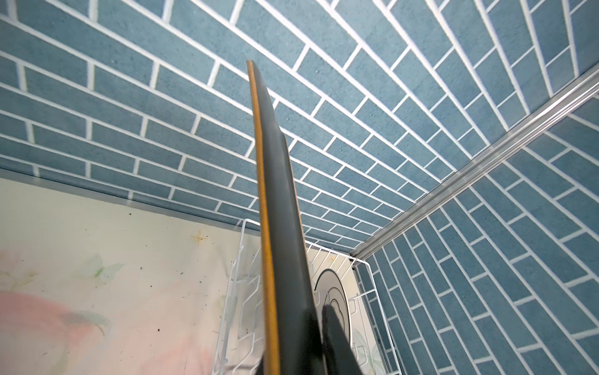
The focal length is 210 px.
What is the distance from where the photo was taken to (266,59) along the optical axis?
29.4 cm

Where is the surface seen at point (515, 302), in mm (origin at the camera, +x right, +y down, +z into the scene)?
(423, 198, 422)

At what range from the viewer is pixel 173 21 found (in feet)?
0.821

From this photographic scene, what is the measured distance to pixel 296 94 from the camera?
1.095ft

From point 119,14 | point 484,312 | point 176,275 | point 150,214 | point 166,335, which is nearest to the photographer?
point 119,14

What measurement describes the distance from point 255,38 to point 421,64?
10.15 inches

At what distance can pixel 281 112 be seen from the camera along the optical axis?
350mm

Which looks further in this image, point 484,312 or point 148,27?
point 484,312

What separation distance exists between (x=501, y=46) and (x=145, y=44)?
0.519 m

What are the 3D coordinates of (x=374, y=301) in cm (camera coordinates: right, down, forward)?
(22.0, 30.8, 66.6)

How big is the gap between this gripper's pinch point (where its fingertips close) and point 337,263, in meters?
0.579

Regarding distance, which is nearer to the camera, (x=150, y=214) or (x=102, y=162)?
(x=102, y=162)

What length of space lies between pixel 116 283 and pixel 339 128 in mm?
430

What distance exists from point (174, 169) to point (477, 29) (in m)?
0.537

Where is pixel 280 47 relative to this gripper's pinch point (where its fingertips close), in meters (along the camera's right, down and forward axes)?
(-0.032, -0.240, 0.192)

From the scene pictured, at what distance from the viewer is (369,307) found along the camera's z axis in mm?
674

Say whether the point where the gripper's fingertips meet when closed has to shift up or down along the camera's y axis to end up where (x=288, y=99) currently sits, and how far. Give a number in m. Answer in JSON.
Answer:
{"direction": "up", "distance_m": 0.195}

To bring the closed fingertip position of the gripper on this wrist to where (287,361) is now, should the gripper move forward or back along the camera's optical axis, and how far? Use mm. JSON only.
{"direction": "back", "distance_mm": 39}

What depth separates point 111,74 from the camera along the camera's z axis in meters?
0.274

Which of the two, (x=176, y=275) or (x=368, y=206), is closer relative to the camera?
(x=176, y=275)

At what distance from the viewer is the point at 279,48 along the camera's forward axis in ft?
0.944

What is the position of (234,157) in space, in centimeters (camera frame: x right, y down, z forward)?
(-13.0, -6.8, 39.4)

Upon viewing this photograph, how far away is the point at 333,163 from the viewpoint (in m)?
0.447

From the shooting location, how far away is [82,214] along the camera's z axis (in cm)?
34.3

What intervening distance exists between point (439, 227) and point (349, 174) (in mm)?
307

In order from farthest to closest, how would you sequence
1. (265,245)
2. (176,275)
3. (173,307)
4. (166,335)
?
1. (176,275)
2. (173,307)
3. (166,335)
4. (265,245)

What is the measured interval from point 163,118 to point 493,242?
0.698 meters
